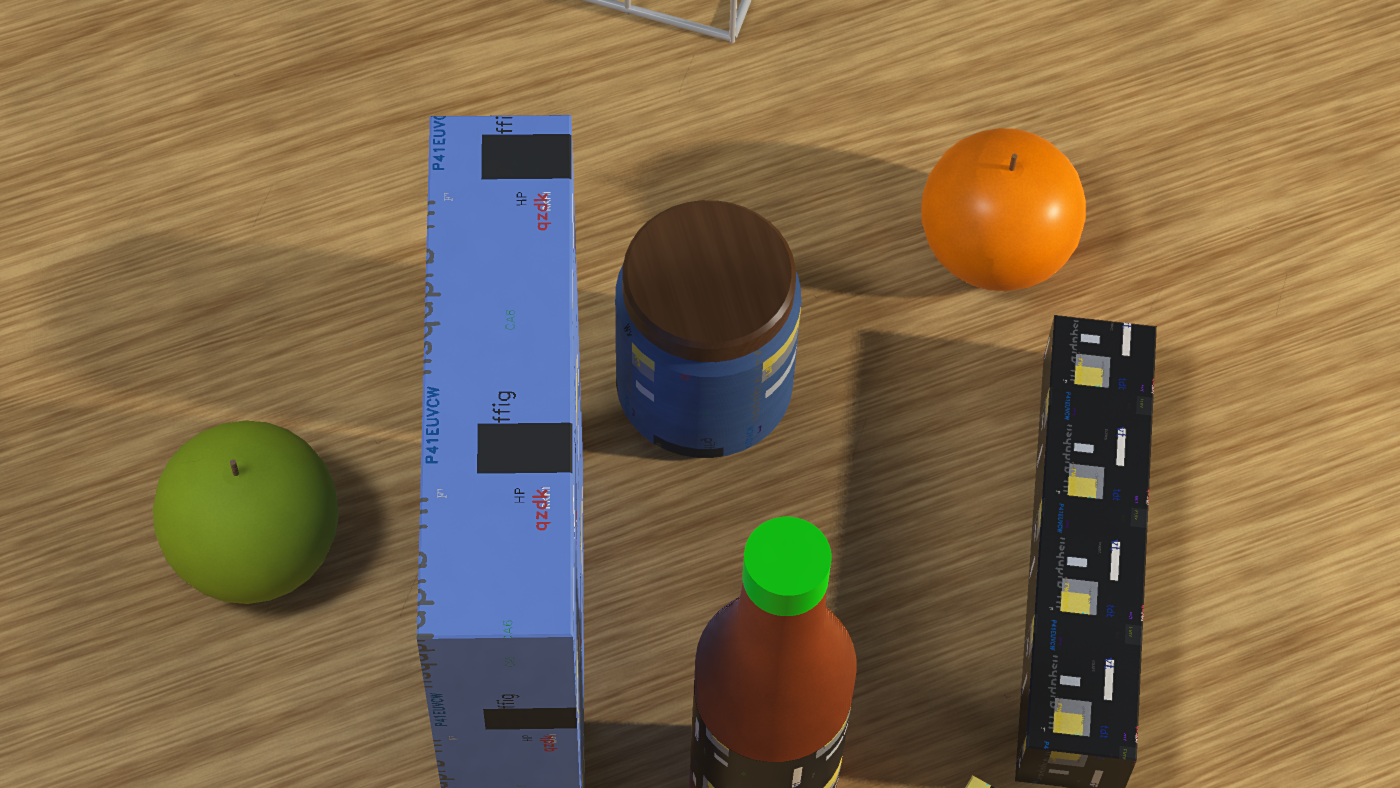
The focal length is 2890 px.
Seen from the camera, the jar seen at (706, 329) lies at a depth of 118cm.
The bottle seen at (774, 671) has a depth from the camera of 103cm.
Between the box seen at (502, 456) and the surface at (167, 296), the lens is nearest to the box seen at (502, 456).
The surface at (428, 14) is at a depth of 138cm.
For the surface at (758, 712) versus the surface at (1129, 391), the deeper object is the surface at (1129, 391).
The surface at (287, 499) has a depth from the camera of 118cm.
